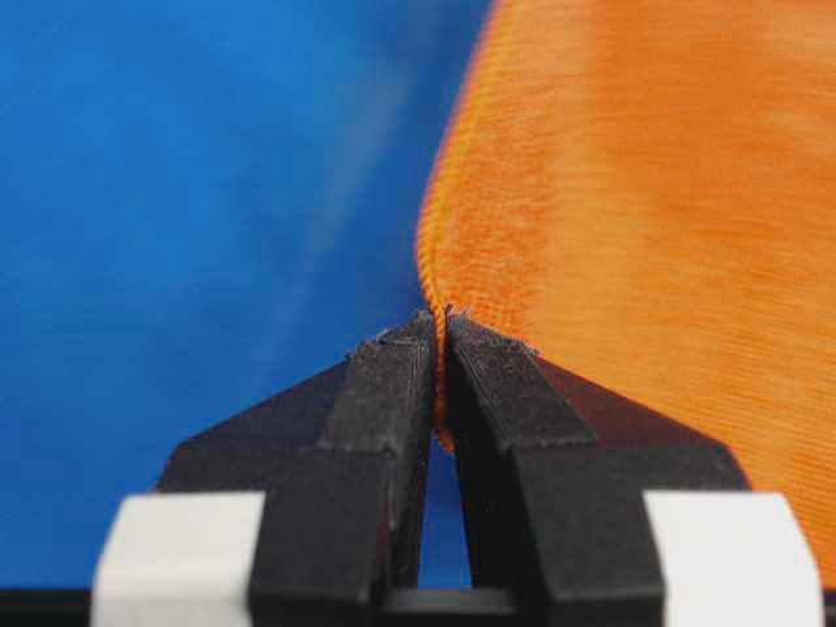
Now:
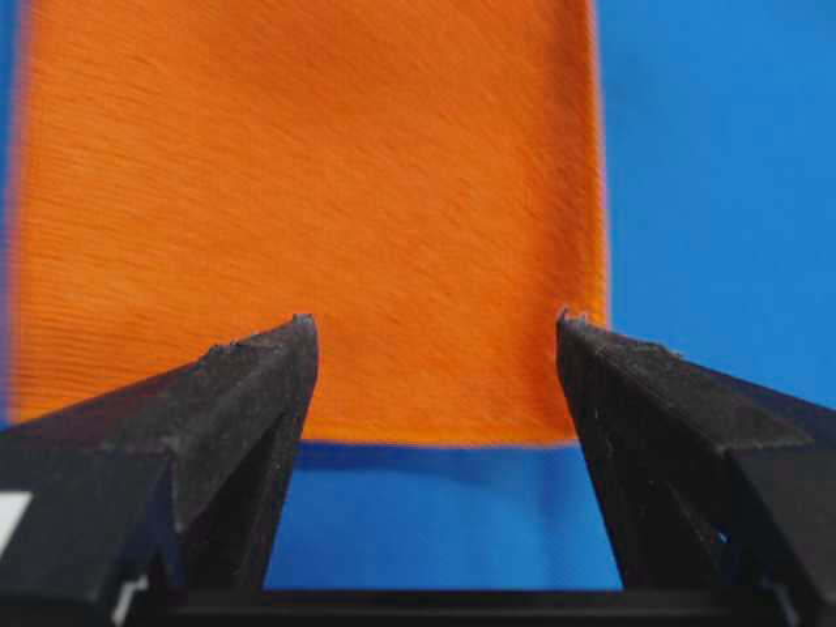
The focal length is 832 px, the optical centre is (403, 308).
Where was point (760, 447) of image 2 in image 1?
on the gripper
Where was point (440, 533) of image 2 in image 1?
out of view
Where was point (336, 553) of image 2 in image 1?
out of view
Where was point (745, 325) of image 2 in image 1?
out of view
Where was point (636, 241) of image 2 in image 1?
out of view
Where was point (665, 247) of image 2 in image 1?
out of view
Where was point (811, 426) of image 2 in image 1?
on the gripper
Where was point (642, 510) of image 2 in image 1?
on the gripper
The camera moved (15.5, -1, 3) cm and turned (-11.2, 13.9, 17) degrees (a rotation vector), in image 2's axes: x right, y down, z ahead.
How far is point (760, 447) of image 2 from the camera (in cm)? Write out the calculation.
In image 1: it moves with the camera, so can't triangulate
Depth ~ 8.5 cm
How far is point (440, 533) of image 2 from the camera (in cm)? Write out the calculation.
In image 1: out of view, so can't triangulate
Depth ~ 21.3 cm
